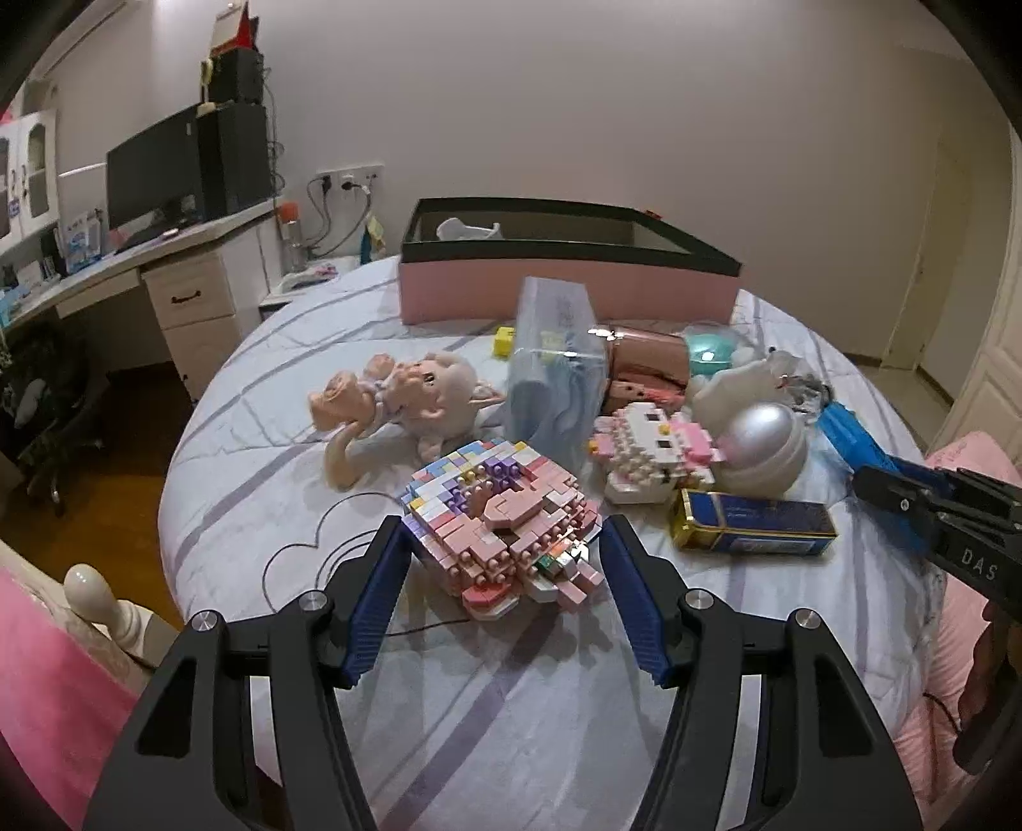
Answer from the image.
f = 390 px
### What distance separates the dark-rimmed pink box at <640, 270> from the pastel brick-built toy at <502, 523>?
1: 394 millimetres 2: 147 millimetres 3: 240 millimetres 4: 90 millimetres
3

### the pastel brick-built toy at <502, 523>, width
1: 25 millimetres 2: 12 millimetres 3: 53 millimetres 4: 6 millimetres
3

### From the camera, how far is the dark-rimmed pink box?
1: 451 millimetres 2: 267 millimetres 3: 762 millimetres 4: 158 millimetres
2

